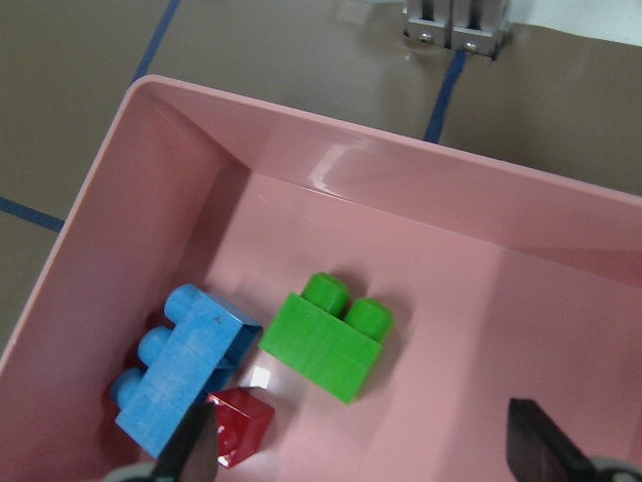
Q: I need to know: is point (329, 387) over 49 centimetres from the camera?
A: No
